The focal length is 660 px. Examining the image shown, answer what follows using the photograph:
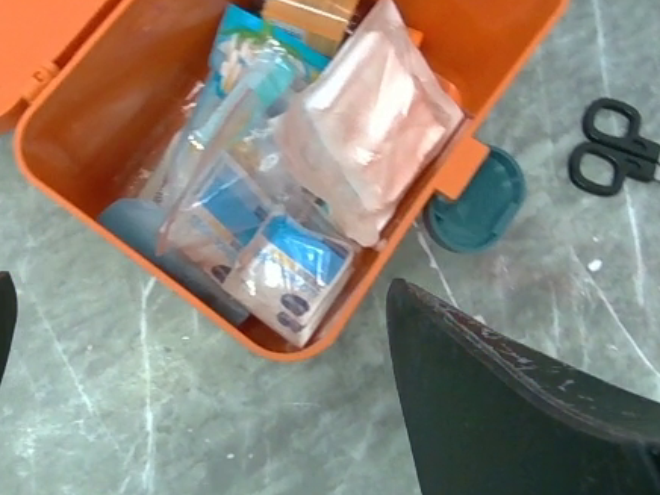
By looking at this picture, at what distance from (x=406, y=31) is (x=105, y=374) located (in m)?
0.263

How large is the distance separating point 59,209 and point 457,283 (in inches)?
9.38

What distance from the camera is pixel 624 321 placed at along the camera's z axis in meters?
0.400

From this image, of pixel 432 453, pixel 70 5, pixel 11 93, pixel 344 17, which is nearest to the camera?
pixel 432 453

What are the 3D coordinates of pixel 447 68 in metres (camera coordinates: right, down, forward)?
(0.069, -0.109, 0.407)

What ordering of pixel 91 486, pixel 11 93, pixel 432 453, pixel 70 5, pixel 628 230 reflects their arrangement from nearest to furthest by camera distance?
1. pixel 432 453
2. pixel 11 93
3. pixel 70 5
4. pixel 91 486
5. pixel 628 230

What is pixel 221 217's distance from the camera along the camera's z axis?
307 mm

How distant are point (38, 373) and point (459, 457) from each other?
0.308 metres

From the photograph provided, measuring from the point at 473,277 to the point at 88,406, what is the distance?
0.231 metres

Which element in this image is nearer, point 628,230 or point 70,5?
point 70,5

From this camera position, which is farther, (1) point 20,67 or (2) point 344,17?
(2) point 344,17

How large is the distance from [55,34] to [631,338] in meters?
0.352

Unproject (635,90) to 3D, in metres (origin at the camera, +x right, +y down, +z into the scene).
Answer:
(0.185, -0.098, 0.431)

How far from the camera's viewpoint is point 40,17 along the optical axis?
0.986ft

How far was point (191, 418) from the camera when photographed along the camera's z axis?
359 millimetres

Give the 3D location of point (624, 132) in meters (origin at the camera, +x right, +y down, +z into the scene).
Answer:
(0.175, -0.070, 0.423)

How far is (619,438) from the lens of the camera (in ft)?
0.227

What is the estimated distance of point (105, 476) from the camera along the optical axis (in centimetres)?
34.8

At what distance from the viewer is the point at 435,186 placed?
0.878ft

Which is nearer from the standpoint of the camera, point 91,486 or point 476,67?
point 91,486

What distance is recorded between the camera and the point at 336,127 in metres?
0.335

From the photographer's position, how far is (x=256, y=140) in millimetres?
317

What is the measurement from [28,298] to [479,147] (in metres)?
0.259
